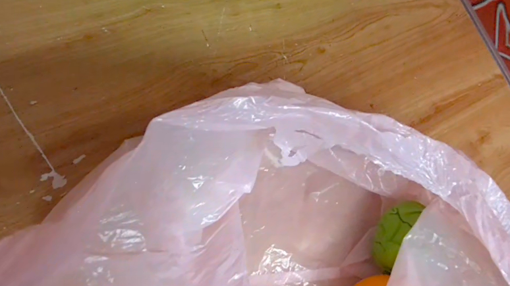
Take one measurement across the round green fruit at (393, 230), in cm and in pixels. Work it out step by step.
True span ≈ 5.8 cm
Opposite edges: (376, 263), (409, 202)
Span in pixels = √((409 − 376)² + (263 − 202)²) = 69 px
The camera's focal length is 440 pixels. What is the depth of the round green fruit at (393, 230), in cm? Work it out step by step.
Depth = focal length × true span ÷ span in pixels = 440 × 5.8 ÷ 69 = 37.0 cm
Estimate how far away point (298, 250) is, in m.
0.391
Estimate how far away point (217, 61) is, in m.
0.419
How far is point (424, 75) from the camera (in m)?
0.541
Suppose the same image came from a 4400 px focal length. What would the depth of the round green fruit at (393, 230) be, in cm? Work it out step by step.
Depth = focal length × true span ÷ span in pixels = 4400 × 5.8 ÷ 69 = 369.9 cm
